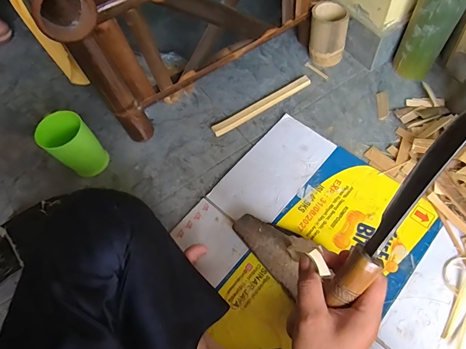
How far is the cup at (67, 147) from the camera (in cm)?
67.8
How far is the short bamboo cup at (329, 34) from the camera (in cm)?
79.0
